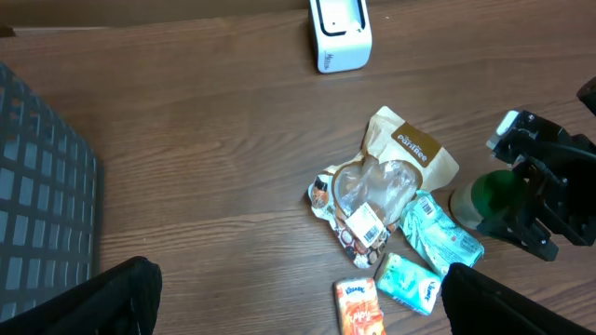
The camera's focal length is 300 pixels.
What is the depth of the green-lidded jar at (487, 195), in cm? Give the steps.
True size ≈ 9.6 cm
Endpoints: (453, 215), (520, 178)
Apparent size = √((520 − 453)² + (215 − 178)²) = 77 px
Depth = focal length × true size ÷ apparent size = 300 × 9.6 ÷ 77 = 37.4 cm
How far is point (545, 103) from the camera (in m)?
0.519
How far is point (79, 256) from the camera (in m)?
0.348
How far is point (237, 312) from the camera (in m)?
0.398
